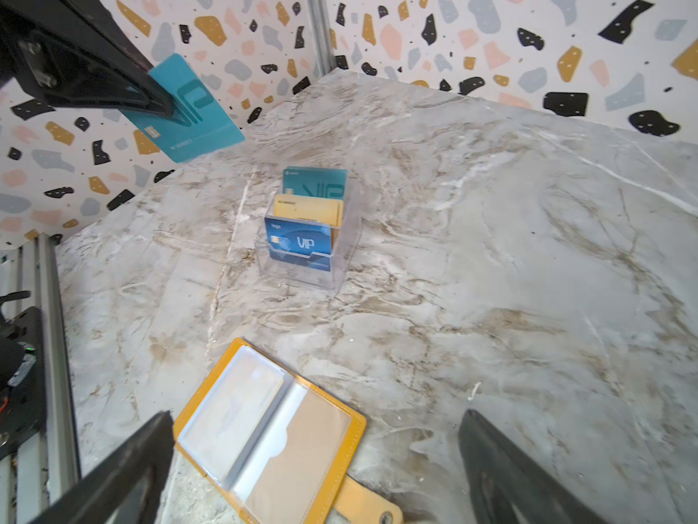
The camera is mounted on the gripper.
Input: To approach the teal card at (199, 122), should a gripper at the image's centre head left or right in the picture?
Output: left
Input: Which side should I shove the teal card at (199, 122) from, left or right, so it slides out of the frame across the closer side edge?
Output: right
